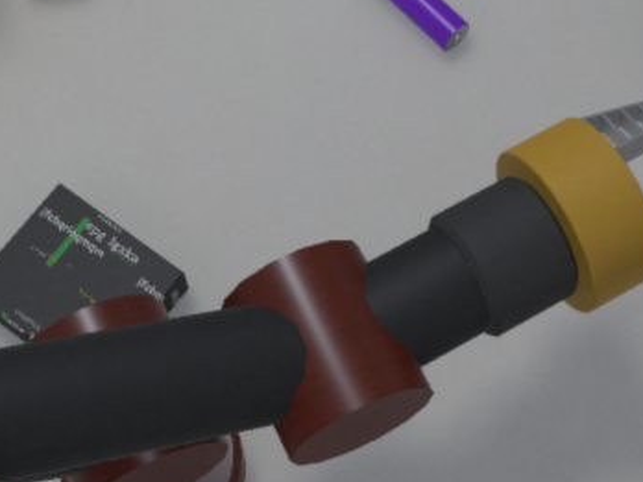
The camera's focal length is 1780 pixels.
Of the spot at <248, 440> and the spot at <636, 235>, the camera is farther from the spot at <248, 440>.
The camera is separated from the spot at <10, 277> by 0.940 m.
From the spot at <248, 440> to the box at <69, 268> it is 0.130 m.
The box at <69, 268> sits 0.941 m from the camera.
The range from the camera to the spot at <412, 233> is 0.970 m.
